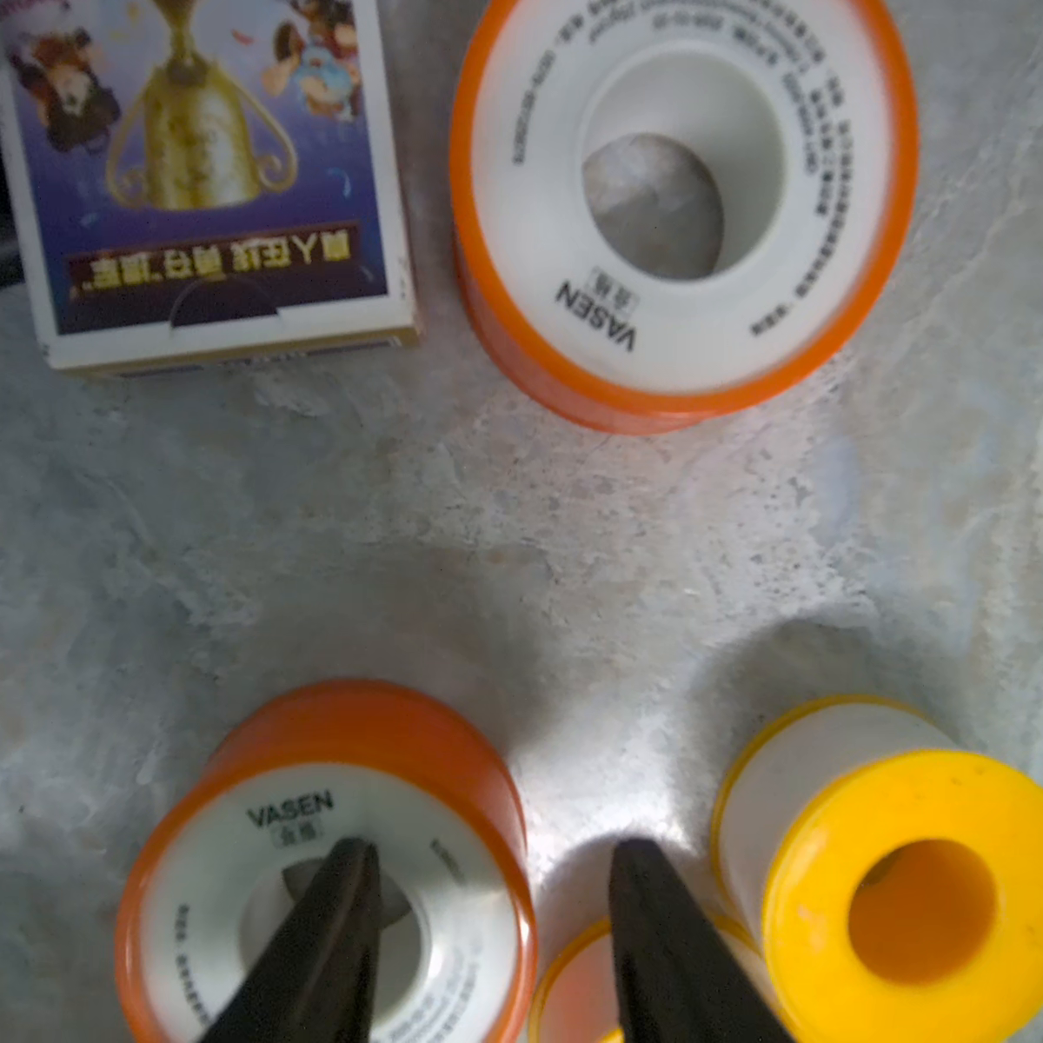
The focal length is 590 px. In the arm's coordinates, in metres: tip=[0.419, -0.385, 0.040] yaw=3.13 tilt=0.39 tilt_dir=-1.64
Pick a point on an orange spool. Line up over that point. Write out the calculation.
Orange spool: pixel (798, 77)
Spot straight below the gripper: (497, 860)
Error right in the image ~ 0.047 m
Error up in the image ~ 0.115 m
Image right, in the arm's axes = (cos(yaw), sin(yaw)) = (cos(3.13), sin(3.13)) = (-1.000, 0.012)
Image up, in the arm's axes = (-sin(yaw), cos(yaw)) = (-0.012, -1.000)
Move = error right * image right + error up * image up = 0.047 * (-1.000, 0.012) + 0.115 * (-0.012, -1.000) = (-0.048, -0.114) m
Goal = tip + move = (0.419, -0.385) + (-0.048, -0.114) = (0.371, -0.499) m
Length of the move = sqrt((-0.048)**2 + (-0.114)**2) = 0.124 m
Lined up already (within 0.02 m)? 0.124 >= 0.02, so no
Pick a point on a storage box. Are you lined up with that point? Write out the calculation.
Storage box: pixel (195, 121)
Spot straight below the gripper: (497, 860)
Error right in the image ~ -0.048 m
Error up in the image ~ 0.112 m
Image right, in the arm's axes = (cos(yaw), sin(yaw)) = (cos(3.13), sin(3.13)) = (-1.000, 0.012)
Image up, in the arm's axes = (-sin(yaw), cos(yaw)) = (-0.012, -1.000)
Move = error right * image right + error up * image up = -0.048 * (-1.000, 0.012) + 0.112 * (-0.012, -1.000) = (0.047, -0.113) m
Goal = tip + move = (0.419, -0.385) + (0.047, -0.113) = (0.466, -0.498) m
Length of the move = sqrt(0.047**2 + (-0.113)**2) = 0.122 m
Lined up (within 0.02 m)? 0.122 >= 0.02, so no
